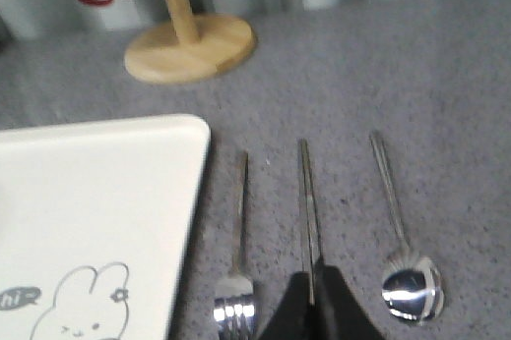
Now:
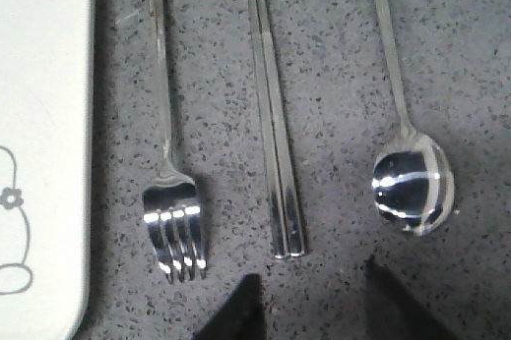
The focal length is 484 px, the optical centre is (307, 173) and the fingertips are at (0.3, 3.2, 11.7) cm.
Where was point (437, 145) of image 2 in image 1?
[430, 263]
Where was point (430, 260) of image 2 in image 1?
out of view
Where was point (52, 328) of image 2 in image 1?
out of view
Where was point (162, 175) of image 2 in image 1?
[229, 276]
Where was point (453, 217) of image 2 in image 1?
[445, 312]
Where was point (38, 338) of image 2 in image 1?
out of view
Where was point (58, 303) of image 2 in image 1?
out of view
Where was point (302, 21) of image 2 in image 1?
[334, 191]
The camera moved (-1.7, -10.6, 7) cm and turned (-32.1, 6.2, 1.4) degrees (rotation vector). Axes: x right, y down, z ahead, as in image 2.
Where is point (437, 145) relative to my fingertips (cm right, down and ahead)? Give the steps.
Same point in image 1: (430, 263)
Lens distortion: small
With the camera's turn undone = (430, 263) rotated by (32.1, -6.2, -1.4) degrees = (378, -20)
Shift in y = -20 - 145 = -165 px
Pixels from centre = -20 - 173 = -193 px
Depth = (focal length * move down - pixels from centre * move ahead) / shift = (484 * (-10.6) - (-193) * 7) / (-165) = (-5130.4 - (-1351)) / (-165) = -3779.4 / (-165) = 22.9 cm
Right of the camera = (x - centre x) * depth / focal length = (437 - 307) * 22.9 / 484 = 6.2 cm
Down from the camera = (y - centre y) * depth / focal length = (145 - 173) * 22.9 / 484 = -1.3 cm
From the fingertips = (right, down, depth) - fingertips = (6.2, -1.3, 22.9) - (0.3, 3.2, 11.7) = (5.9, -4.5, 11.2) cm
Between the fingers? no
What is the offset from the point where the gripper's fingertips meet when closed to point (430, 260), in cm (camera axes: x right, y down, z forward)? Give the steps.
Same point in image 1: out of view, so can't triangulate
Depth ≈ 21.7 cm
Right of the camera = (x - centre x) * depth / focal length = (430 - 307) * 21.7 / 484 = 5.5 cm
Down from the camera = (y - centre y) * depth / focal length = (260 - 173) * 21.7 / 484 = 3.9 cm
From the fingertips = (right, down, depth) - fingertips = (5.5, 3.9, 21.7) - (0.3, 3.2, 11.7) = (5.2, 0.7, 10.0) cm
Between the fingers? no
